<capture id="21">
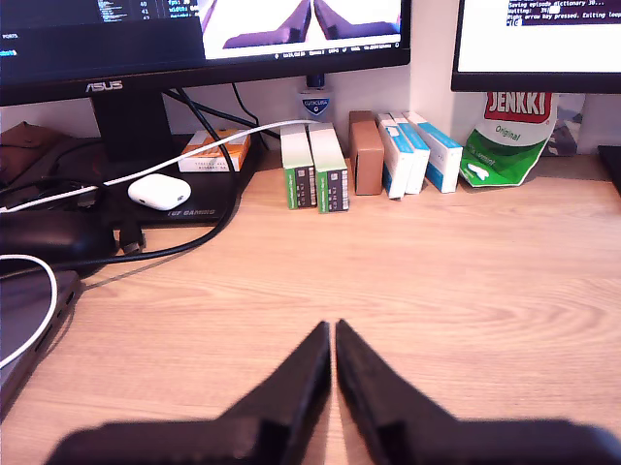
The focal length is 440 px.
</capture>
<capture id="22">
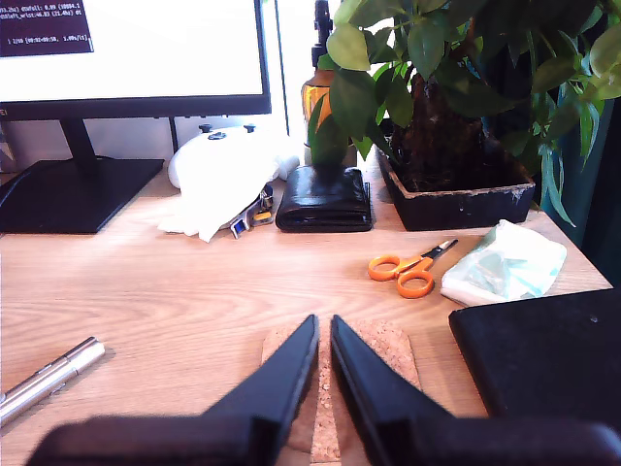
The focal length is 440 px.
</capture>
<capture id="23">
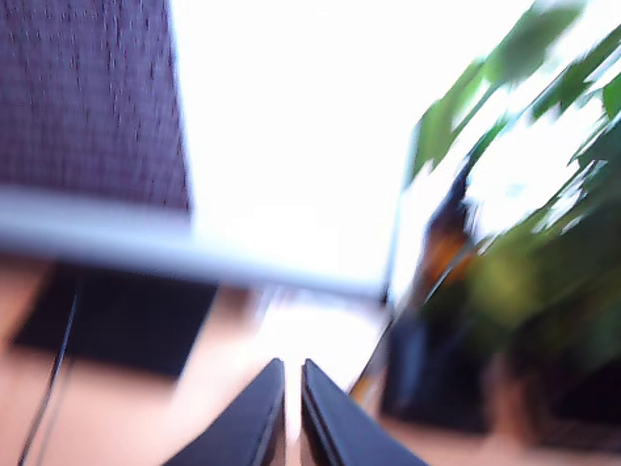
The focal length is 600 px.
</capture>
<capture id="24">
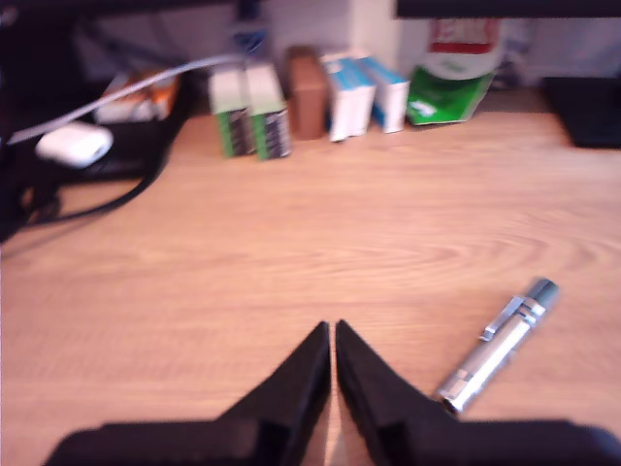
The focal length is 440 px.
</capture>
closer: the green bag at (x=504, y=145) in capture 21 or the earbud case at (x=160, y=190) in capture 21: the earbud case
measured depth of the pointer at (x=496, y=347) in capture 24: 23.4 centimetres
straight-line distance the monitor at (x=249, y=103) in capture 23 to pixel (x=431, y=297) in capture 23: 26.0 centimetres
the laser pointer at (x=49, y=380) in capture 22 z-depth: 27.5 centimetres
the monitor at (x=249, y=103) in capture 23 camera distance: 37.8 centimetres
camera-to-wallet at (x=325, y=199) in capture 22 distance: 43.3 centimetres
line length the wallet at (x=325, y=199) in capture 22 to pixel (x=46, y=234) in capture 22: 29.0 centimetres
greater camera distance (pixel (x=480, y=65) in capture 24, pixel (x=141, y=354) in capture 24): pixel (x=480, y=65) in capture 24
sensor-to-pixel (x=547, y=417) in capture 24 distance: 21.1 centimetres
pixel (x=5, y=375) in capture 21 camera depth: 26.7 centimetres
